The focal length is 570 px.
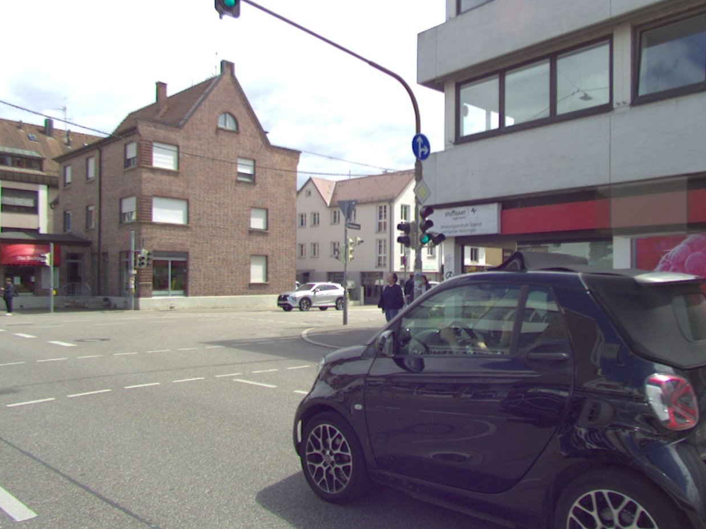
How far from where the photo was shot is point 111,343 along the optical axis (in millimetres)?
15138

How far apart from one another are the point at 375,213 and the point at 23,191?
2855cm

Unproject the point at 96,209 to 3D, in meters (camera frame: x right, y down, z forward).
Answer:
(-15.36, -3.24, 35.31)

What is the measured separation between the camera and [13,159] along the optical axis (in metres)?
47.8

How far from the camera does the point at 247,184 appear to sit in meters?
35.8

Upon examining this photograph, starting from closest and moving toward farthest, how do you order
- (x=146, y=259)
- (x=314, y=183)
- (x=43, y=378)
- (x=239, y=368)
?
(x=43, y=378) → (x=239, y=368) → (x=146, y=259) → (x=314, y=183)

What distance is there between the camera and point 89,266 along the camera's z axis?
3604cm

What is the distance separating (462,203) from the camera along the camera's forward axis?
16.3 m

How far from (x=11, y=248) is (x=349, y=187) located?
25943 millimetres

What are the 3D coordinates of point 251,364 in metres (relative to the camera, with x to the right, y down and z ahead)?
(-1.89, 1.82, 10.74)

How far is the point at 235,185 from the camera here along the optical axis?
116 ft

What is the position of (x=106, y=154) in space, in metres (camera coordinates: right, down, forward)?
(-14.52, -6.33, 34.63)

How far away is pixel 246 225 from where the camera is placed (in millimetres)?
35797

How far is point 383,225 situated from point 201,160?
15757 millimetres

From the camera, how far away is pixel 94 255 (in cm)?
3583

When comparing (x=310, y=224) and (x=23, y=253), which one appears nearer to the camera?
(x=23, y=253)

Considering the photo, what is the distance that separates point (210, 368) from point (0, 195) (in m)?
45.0

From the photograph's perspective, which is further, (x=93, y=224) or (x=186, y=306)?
(x=93, y=224)

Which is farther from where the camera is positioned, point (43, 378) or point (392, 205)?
point (392, 205)

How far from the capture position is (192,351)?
42.9 feet

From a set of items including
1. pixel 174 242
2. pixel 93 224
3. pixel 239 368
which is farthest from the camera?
pixel 93 224

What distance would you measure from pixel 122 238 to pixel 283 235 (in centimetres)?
973

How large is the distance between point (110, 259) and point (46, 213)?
63.4 ft
